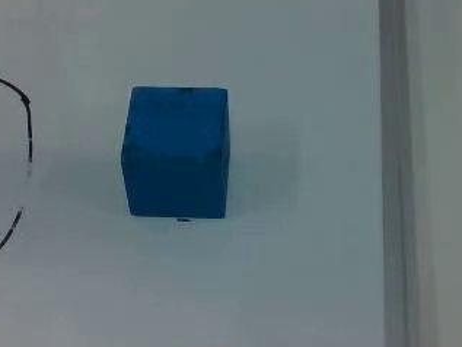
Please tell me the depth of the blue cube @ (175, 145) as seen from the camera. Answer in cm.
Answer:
About 42.8 centimeters
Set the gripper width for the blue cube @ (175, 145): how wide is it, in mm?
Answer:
About 52 millimeters
